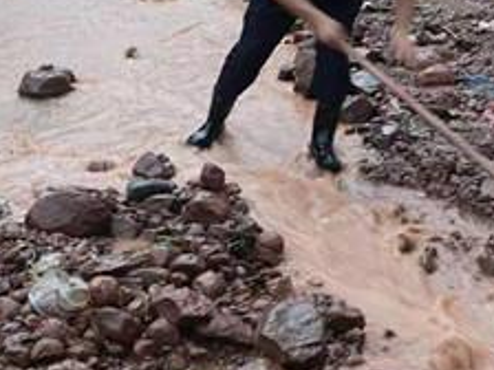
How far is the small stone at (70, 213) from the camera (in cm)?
389.6
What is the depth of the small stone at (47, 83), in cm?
563.7
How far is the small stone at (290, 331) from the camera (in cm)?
330.1
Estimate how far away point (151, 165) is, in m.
4.42
